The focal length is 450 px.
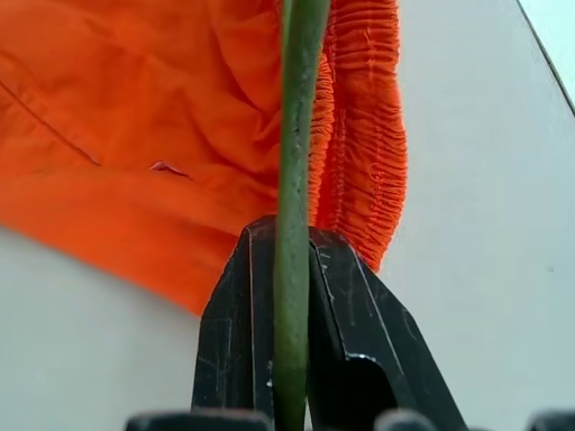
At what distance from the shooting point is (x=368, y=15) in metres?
0.107

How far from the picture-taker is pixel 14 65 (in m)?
0.166

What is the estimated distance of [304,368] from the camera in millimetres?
63

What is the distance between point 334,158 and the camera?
0.371 feet

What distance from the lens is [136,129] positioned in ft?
0.564

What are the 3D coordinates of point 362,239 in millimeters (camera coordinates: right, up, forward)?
(18, -6, 112)

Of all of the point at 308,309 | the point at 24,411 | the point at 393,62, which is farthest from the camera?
the point at 24,411

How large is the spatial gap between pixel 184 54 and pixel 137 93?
0.025 metres

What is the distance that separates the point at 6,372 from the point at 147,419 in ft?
0.511

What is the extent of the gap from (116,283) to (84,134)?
0.204 ft

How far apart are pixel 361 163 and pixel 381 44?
1.13 inches

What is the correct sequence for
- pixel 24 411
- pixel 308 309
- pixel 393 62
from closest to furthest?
pixel 308 309 < pixel 393 62 < pixel 24 411

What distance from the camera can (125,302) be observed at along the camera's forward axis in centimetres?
18.2

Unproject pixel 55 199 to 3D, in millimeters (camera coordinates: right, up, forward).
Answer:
(-85, 6, 156)

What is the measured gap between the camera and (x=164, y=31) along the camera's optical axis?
18.0 centimetres

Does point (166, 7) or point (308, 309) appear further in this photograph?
point (166, 7)

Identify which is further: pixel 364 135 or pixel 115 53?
pixel 115 53

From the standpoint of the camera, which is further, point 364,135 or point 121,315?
point 121,315

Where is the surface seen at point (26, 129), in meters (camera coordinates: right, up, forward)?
(-0.101, 0.033, 0.163)

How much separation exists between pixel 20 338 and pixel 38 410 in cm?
2.9

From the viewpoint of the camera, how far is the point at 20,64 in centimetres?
16.6

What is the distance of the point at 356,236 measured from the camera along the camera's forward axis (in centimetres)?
11.2
